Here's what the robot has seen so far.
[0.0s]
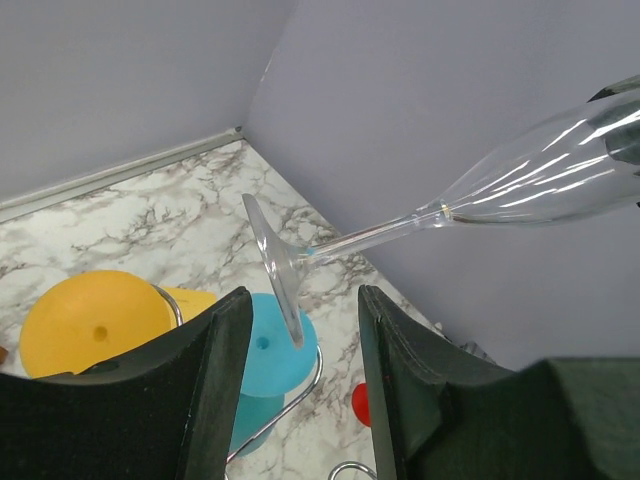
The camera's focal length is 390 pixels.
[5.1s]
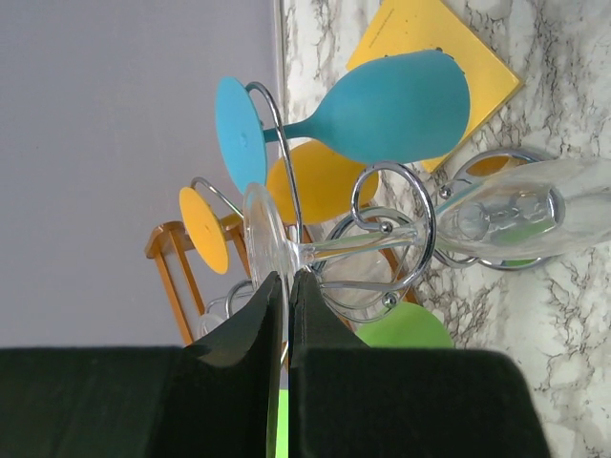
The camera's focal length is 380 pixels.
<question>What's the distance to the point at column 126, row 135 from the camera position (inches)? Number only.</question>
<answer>23.0</answer>
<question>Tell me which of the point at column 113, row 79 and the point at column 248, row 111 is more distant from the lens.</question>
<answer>point at column 113, row 79</answer>
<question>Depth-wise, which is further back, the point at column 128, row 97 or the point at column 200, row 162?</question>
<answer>point at column 200, row 162</answer>
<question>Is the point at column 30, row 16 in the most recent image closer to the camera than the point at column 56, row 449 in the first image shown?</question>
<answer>no</answer>
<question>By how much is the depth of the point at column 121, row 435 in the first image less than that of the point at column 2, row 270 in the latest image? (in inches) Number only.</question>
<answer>18.2</answer>
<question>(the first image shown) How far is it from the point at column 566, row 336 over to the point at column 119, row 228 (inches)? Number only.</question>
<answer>33.1</answer>
